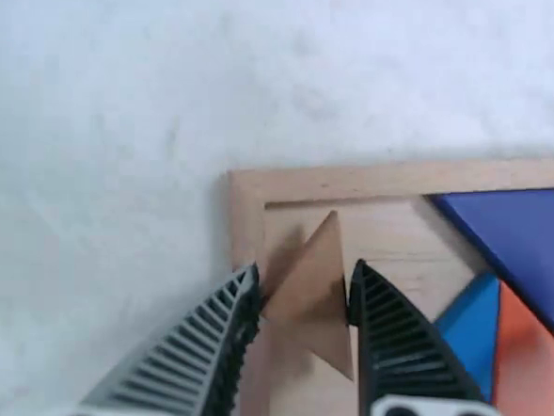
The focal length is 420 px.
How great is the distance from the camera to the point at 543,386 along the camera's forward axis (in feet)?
0.463

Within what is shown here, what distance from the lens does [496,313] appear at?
0.441 ft

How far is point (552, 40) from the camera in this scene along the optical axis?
0.140 meters

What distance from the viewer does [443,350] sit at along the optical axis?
8.8cm

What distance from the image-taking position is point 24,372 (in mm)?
122

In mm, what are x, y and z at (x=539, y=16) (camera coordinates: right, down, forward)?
(87, -63, 139)

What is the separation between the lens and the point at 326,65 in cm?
13.0

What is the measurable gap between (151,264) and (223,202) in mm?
28

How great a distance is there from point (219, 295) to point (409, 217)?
0.218 feet

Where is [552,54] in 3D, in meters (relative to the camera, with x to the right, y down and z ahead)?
(0.092, -0.052, 0.141)

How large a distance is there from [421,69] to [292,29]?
0.043 m

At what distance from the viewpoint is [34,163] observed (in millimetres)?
119

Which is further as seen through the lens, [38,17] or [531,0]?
[531,0]

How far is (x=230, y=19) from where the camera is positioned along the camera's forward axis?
0.124 meters

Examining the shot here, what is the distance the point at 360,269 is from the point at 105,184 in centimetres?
7.5

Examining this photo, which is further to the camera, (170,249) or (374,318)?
(170,249)

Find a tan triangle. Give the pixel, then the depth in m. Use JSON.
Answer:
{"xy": [315, 304], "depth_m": 0.115}
